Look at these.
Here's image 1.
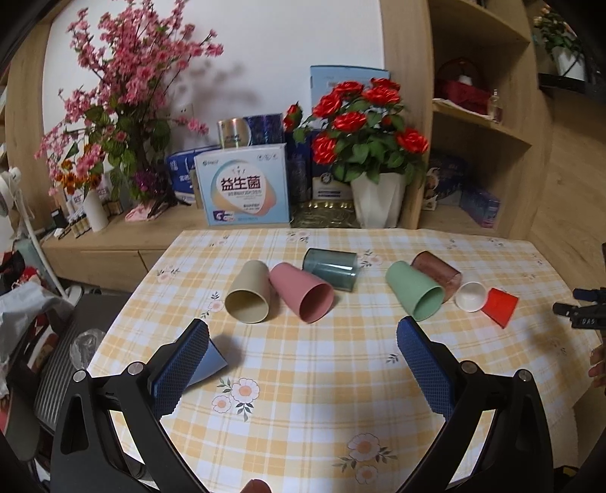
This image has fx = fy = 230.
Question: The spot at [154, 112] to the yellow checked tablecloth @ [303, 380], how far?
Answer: 98.3cm.

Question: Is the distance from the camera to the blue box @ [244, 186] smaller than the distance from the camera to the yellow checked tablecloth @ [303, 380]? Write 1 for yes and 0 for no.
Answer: 0

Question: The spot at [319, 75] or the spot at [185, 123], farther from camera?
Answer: The spot at [185, 123].

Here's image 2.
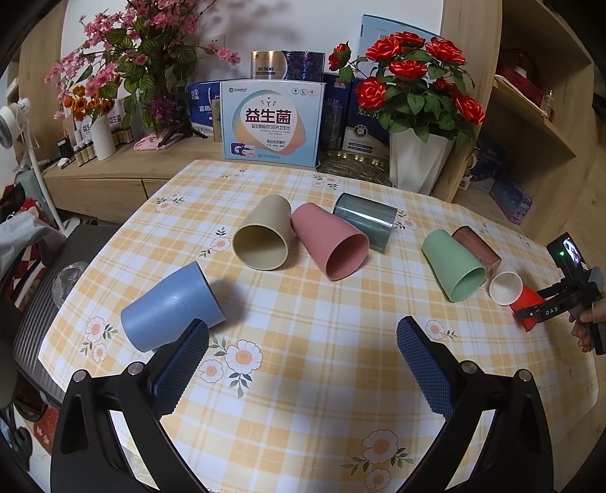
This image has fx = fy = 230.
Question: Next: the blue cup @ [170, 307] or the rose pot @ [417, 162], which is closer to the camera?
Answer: The blue cup.

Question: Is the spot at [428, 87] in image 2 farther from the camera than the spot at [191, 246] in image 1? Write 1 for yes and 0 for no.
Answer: 0

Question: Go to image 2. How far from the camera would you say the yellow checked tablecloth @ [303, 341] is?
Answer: 24.6cm.

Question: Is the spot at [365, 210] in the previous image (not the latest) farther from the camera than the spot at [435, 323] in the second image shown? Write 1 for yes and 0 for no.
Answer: 1

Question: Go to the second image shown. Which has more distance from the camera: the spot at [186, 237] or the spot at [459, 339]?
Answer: The spot at [186, 237].

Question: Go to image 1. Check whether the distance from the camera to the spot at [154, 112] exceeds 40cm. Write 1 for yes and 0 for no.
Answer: 1

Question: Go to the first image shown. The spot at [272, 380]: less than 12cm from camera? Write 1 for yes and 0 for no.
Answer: 0

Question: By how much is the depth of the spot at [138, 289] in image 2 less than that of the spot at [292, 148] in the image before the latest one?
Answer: 48.3cm.

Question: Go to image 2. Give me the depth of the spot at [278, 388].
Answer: 20.5cm.

